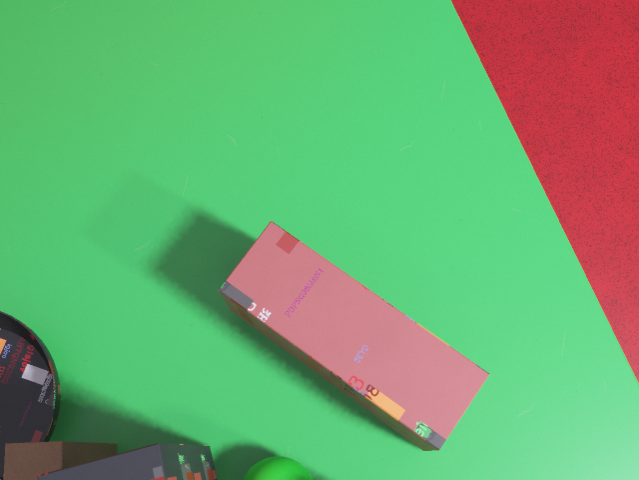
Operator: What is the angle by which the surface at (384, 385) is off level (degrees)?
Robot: 0
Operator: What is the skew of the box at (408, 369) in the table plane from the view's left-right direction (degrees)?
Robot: 36
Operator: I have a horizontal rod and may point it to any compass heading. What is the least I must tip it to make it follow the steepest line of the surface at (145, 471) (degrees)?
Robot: 0
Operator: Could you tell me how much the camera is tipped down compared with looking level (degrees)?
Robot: 75
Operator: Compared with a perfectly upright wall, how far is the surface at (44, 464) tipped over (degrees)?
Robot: 90
